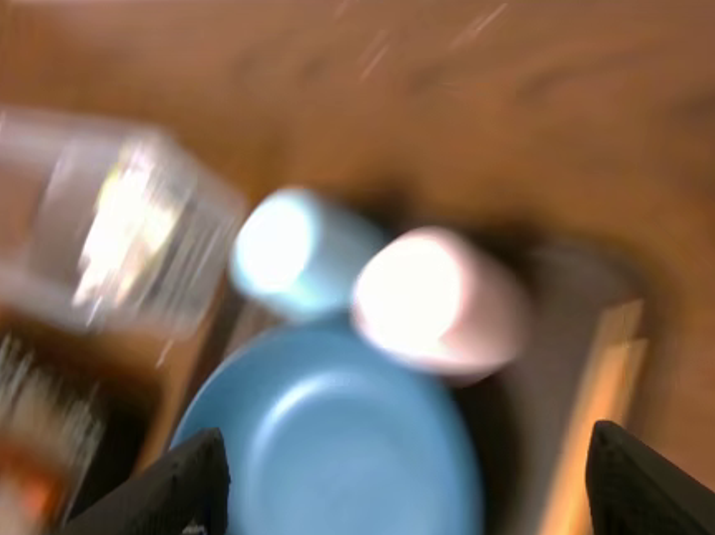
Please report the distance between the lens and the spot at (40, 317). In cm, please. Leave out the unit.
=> 54.4
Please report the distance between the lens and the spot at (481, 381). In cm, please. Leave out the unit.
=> 31.6
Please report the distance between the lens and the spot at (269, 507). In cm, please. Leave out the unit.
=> 35.5
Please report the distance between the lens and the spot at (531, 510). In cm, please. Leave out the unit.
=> 28.0
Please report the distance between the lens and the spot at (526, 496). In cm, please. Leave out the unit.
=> 28.4
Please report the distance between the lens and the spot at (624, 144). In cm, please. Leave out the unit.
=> 31.8
